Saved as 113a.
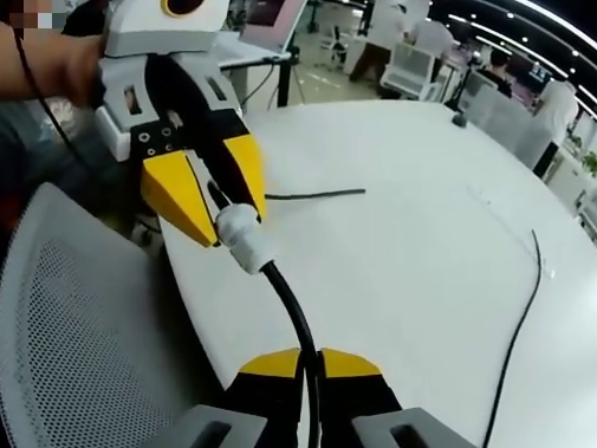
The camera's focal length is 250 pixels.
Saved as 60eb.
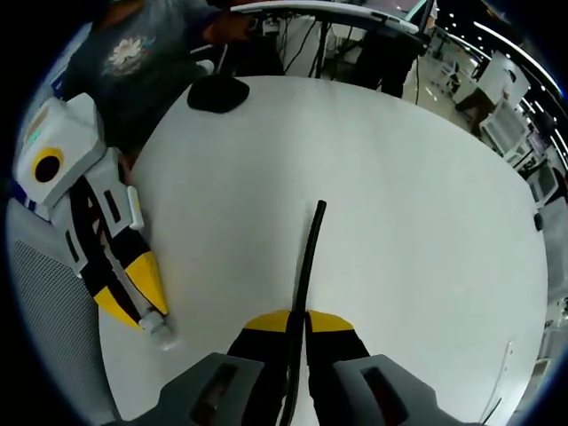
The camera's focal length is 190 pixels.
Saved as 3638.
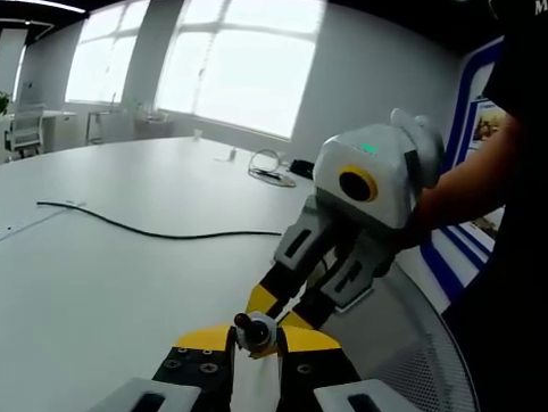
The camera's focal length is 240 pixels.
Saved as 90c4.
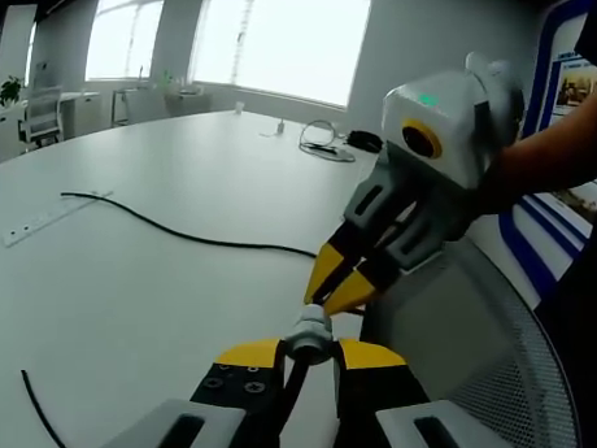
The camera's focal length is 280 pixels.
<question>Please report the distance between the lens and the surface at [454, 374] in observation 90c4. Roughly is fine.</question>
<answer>approximately 0.22m</answer>
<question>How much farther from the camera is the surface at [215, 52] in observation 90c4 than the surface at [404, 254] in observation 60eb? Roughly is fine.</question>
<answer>2.29m</answer>
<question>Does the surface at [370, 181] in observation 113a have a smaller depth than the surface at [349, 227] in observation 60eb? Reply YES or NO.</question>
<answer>NO</answer>
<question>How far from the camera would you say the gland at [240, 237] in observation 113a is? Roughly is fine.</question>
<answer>approximately 0.11m</answer>
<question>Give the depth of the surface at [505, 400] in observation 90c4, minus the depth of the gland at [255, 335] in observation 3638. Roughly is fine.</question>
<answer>0.03m</answer>
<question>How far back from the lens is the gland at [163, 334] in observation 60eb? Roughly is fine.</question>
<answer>approximately 0.10m</answer>
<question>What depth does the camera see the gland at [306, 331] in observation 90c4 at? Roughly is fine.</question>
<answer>approximately 0.12m</answer>
